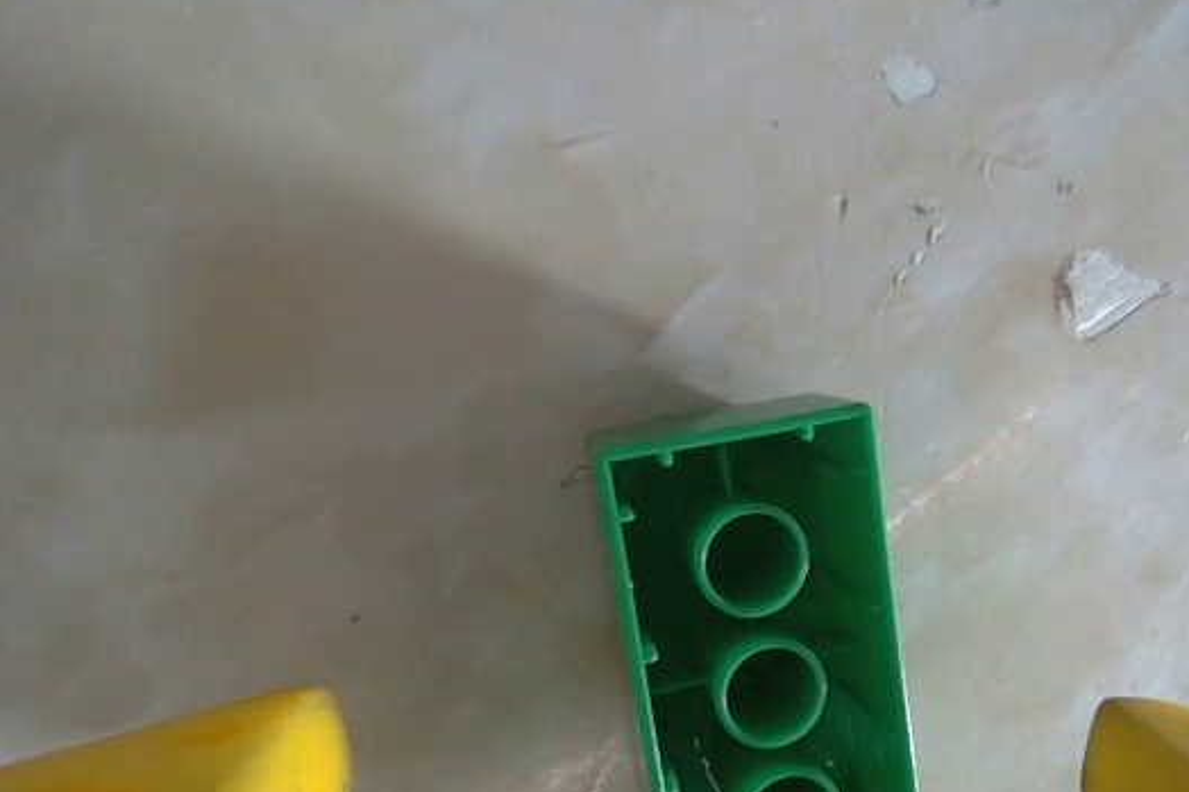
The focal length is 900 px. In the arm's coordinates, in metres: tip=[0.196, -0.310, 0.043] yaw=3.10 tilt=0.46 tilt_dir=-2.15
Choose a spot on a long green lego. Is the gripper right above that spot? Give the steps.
Long green lego: at (740, 514)
Spot straight below the gripper: (689, 694)
Error right in the picture ≈ 0.004 m
Error up in the picture ≈ 0.022 m
Picture right, in the arm's axes = (cos(yaw), sin(yaw)) = (cos(3.10), sin(3.10)) = (-0.999, 0.042)
Picture up, in the arm's axes = (-sin(yaw), cos(yaw)) = (-0.042, -0.999)
Move = error right * picture right + error up * picture up = 0.004 * (-0.999, 0.042) + 0.022 * (-0.042, -0.999) = (-0.005, -0.022) m
Target = tip + move = (0.196, -0.310) + (-0.005, -0.022) = (0.191, -0.332) m
Length of the move = sqrt((-0.005)^2 + (-0.022)^2) = 0.023 m
Lined up (within 0.02 m)? 0.023 >= 0.02, so no
